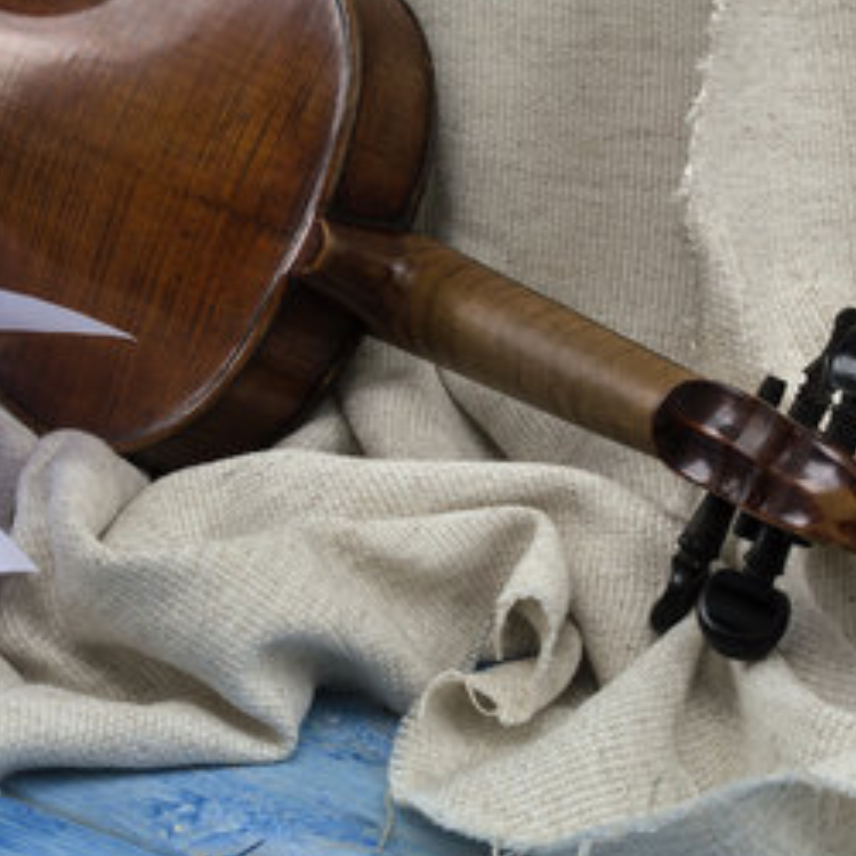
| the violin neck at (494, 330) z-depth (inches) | 32 |
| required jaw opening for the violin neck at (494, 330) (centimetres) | 3 |
